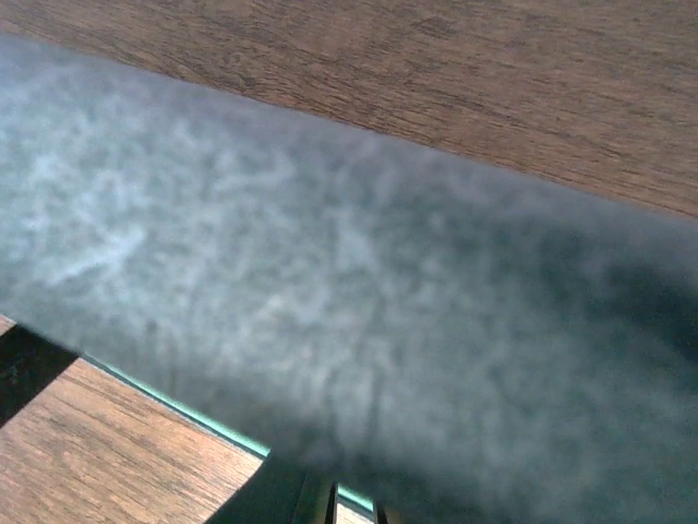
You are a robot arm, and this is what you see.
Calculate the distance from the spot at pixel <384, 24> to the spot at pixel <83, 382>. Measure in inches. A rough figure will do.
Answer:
The 3D distance between the spot at pixel <384, 24> and the spot at pixel <83, 382> comes to 6 inches.
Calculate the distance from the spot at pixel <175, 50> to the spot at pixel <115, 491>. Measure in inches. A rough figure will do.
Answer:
The 3D distance between the spot at pixel <175, 50> and the spot at pixel <115, 491> comes to 6 inches.
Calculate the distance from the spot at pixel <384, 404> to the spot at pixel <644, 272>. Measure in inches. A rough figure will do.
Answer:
The 3D distance between the spot at pixel <384, 404> and the spot at pixel <644, 272> comes to 2 inches.
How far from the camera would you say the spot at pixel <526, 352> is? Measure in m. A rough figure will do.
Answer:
The estimated depth of the spot at pixel <526, 352> from the camera is 0.08 meters.
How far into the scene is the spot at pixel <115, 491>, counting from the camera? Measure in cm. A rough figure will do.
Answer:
From where the picture was taken, the spot at pixel <115, 491> is about 15 centimeters away.
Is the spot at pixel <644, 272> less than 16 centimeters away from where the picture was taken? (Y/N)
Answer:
Y
